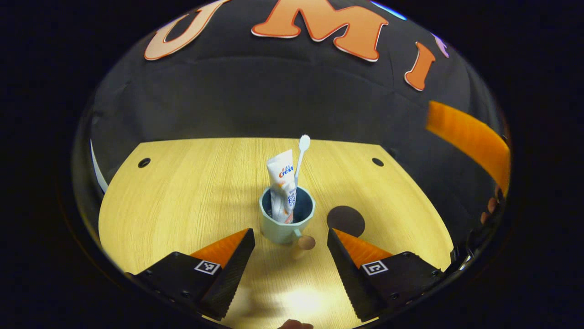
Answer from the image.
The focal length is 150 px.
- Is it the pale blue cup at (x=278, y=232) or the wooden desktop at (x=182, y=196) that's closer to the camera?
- The pale blue cup.
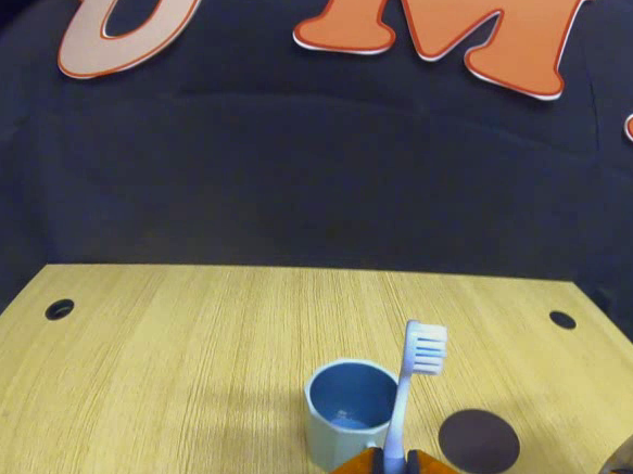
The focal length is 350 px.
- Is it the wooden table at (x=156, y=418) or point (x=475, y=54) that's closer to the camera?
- The wooden table at (x=156, y=418).
